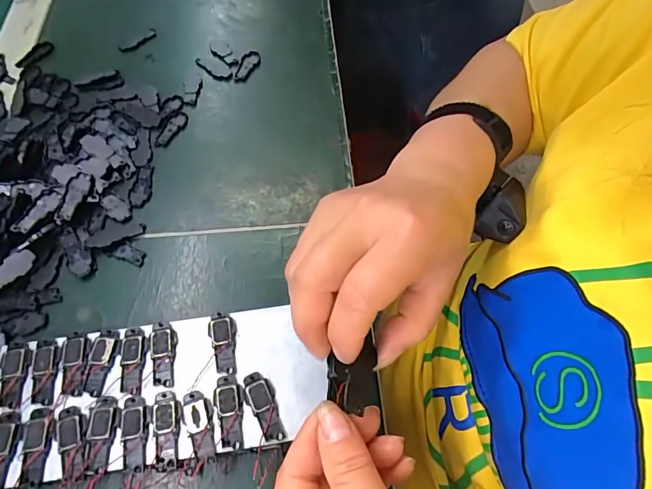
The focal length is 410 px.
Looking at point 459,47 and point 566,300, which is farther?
point 459,47

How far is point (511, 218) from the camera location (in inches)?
10.44

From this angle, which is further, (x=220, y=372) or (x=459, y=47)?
(x=459, y=47)

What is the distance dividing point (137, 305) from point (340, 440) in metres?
0.176

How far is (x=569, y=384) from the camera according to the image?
0.681 ft

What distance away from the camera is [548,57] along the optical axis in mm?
284

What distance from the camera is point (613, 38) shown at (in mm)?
245

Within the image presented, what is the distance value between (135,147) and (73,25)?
0.199 metres

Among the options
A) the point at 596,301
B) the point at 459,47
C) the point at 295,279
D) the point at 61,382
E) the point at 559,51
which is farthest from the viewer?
the point at 459,47

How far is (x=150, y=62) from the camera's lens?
0.394 m

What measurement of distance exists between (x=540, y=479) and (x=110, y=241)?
0.995 feet

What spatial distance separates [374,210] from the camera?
0.618 ft

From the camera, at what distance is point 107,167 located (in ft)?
1.060

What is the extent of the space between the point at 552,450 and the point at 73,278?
0.313m

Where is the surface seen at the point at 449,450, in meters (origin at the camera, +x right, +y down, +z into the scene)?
(0.084, 0.139, 0.279)

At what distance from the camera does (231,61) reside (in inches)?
15.53

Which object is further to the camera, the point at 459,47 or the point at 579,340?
the point at 459,47

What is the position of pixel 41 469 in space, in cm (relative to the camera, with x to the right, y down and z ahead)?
(-15.4, 12.1, 22.4)

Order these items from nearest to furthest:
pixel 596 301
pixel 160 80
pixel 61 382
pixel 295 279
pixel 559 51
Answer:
pixel 295 279
pixel 596 301
pixel 61 382
pixel 559 51
pixel 160 80

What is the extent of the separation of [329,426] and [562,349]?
129 mm

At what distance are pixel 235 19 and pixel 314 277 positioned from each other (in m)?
0.363

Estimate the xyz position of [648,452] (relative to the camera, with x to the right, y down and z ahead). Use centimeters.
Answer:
(13.7, 8.8, 17.4)

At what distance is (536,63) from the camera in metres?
0.293
